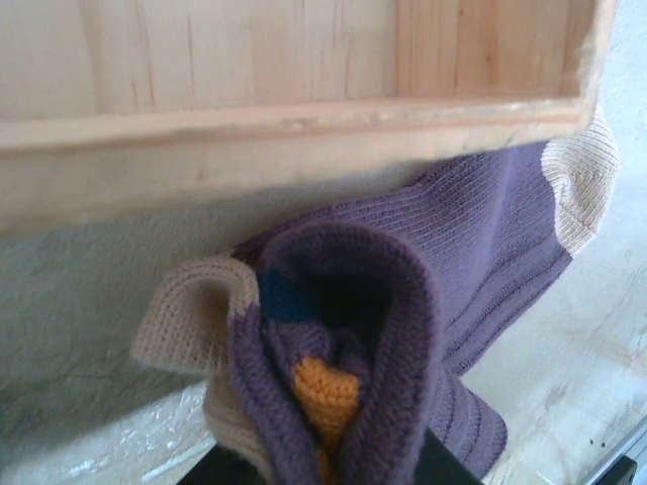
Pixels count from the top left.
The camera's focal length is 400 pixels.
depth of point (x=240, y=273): 3.0 inches.
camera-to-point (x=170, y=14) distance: 2.7 inches.
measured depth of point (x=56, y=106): 2.5 inches.
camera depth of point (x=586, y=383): 9.9 inches.
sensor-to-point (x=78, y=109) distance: 2.6 inches.
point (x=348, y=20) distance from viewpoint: 3.5 inches.
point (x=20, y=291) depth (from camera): 2.8 inches.
